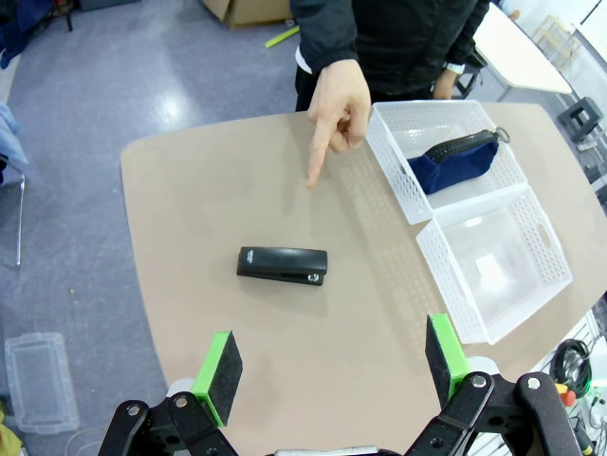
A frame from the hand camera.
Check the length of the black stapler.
11.3cm.
